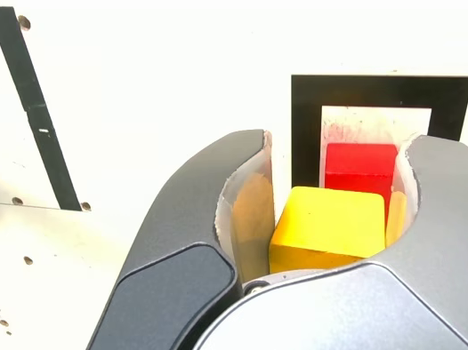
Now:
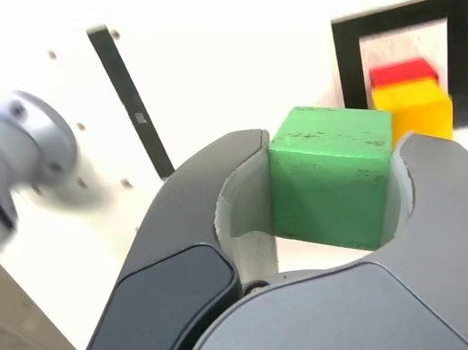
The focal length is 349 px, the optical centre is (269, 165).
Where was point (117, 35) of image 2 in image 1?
[26, 24]
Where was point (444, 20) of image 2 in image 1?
[427, 111]
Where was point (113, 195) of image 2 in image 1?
[1, 214]
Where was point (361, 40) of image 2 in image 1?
[324, 109]
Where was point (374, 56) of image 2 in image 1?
[336, 131]
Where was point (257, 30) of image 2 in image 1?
[200, 65]
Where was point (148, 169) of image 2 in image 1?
[47, 194]
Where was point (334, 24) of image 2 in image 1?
[295, 79]
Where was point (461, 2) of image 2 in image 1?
[452, 91]
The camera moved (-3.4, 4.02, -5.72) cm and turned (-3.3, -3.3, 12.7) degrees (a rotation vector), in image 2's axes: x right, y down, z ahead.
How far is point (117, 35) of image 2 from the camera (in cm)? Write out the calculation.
Match in image 1: (26, 24)
Lens distortion: small
With the camera's turn undone = (26, 24) rotated by (3.3, 3.3, -12.7) degrees = (24, 61)
Disparity in x = 24 - 117 = -93 px
Pixels from centre = 24 - 269 = -245 px
Depth = (focal length * move right - pixels from centre * move ahead) / disparity = (349 * (-3.4) - (-245) * (-5.72)) / (-93) = (-1186.6 - 1401.4) / (-93) = -2588 / (-93) = 27.8 cm
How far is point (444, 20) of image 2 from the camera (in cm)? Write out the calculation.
Match in image 1: (427, 111)
Lens distortion: small
With the camera's turn undone = (427, 111) rotated by (3.3, 3.3, -12.7) degrees = (435, 51)
Disparity in y = 51 - 20 = 31 px
Pixels from centre = 51 - 165 = -114 px
Depth = (focal length * move down - pixels from centre * move ahead) / disparity = (349 * 4.02 - (-114) * (-5.72)) / 31 = (1402.98 - 652.08) / 31 = 750.9 / 31 = 24.2 cm
